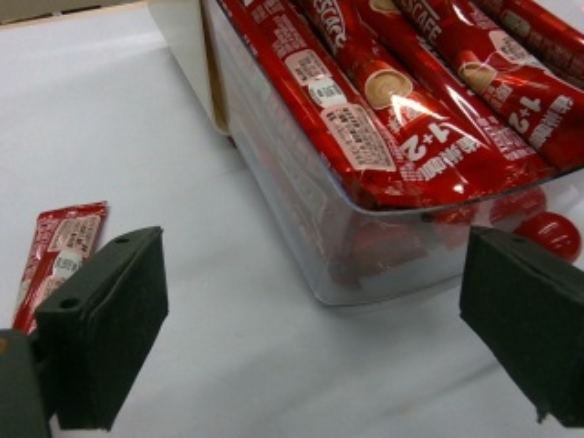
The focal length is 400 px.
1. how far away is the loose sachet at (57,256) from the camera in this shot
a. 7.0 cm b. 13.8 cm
b.
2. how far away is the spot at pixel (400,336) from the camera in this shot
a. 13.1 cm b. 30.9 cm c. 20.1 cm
a.
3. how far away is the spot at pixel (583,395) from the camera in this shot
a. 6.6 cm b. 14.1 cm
a.
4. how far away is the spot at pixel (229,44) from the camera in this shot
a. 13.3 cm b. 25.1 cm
a.
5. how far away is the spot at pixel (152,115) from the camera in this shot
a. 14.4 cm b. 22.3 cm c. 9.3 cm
b.
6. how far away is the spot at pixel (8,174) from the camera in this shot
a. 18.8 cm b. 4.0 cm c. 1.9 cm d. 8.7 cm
a.
